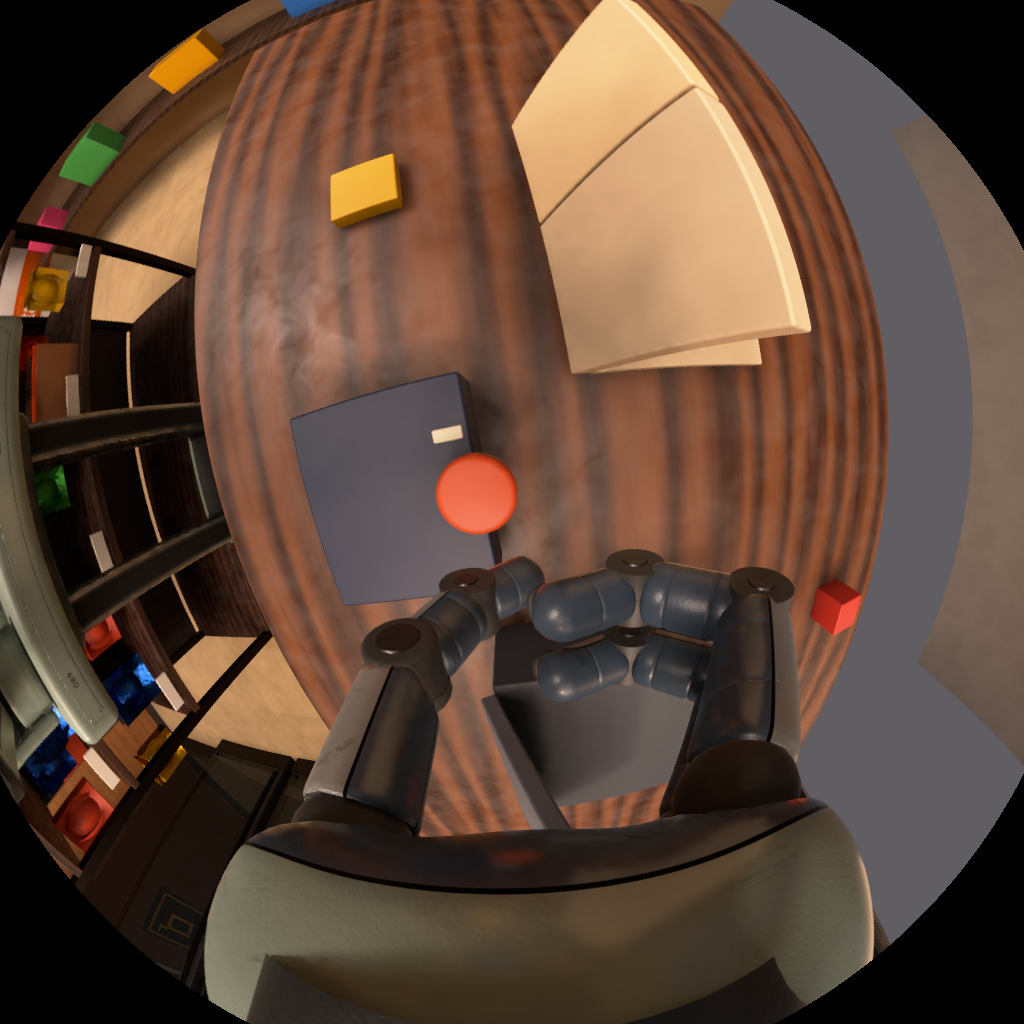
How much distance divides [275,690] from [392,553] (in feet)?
6.138

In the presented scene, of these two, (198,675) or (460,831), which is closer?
(460,831)

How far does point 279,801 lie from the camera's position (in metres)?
1.191

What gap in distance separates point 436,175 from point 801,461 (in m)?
0.435

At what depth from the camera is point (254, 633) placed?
114.4 centimetres

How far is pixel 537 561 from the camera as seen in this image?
11.26 inches

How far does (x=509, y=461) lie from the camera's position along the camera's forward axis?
26.3cm

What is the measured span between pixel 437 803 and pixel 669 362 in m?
0.647

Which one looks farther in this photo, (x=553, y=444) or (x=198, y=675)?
(x=198, y=675)

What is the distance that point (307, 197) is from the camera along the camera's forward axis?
0.188m

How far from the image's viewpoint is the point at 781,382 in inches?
9.54

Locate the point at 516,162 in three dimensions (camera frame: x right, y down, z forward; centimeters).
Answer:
(0.4, -30.0, 18.9)

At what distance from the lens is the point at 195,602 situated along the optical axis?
1.112 metres

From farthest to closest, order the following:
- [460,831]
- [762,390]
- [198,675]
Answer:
[198,675]
[460,831]
[762,390]

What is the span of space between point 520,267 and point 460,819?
746 mm

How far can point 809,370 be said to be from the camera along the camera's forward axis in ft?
0.778

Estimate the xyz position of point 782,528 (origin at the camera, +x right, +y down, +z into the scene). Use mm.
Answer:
(279, 17, 282)

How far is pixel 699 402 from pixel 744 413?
0.166 ft

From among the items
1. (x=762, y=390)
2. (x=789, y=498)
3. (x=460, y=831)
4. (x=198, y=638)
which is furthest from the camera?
(x=198, y=638)

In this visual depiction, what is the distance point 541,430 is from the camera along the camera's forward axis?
0.843ft

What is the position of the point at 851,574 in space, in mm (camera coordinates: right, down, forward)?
(460, 85, 303)

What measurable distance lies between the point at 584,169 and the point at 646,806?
0.806 metres

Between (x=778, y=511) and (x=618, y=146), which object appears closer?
(x=618, y=146)
